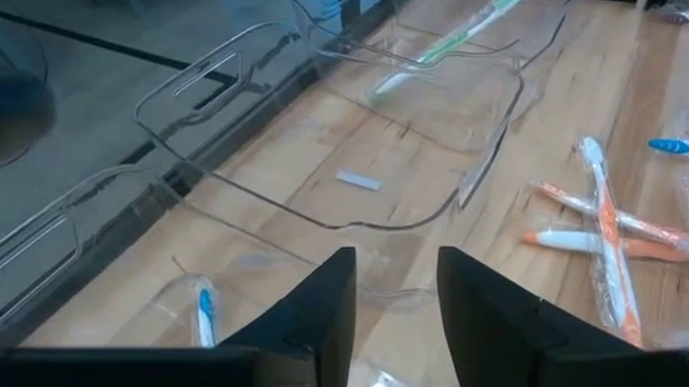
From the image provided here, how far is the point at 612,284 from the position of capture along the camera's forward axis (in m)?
0.259

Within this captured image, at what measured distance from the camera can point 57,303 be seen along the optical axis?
0.331 metres

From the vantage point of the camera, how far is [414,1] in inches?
24.51

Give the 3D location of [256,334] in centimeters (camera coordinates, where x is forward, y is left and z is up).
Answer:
(6.1, 1.3, -2.1)

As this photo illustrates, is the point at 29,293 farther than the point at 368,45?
No

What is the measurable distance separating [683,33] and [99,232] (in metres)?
0.656

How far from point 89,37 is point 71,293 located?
327.5 centimetres

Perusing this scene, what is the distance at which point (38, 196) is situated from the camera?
5.958 feet

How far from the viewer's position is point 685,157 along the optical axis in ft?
1.094

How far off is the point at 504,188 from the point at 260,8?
2893mm

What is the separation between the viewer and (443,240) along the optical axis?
12.50 inches

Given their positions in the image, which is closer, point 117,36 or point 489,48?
point 489,48

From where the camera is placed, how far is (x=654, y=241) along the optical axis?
27.7 cm

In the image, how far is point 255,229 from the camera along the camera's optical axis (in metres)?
0.357

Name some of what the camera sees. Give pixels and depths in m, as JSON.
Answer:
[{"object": "blue toothbrush", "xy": [204, 310], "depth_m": 0.295}]

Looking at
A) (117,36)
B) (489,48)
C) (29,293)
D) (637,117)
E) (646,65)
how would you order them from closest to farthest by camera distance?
(29,293)
(637,117)
(646,65)
(489,48)
(117,36)

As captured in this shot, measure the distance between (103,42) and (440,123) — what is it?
10.330 feet

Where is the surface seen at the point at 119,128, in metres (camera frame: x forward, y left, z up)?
(2.070, 1.101, 0.318)
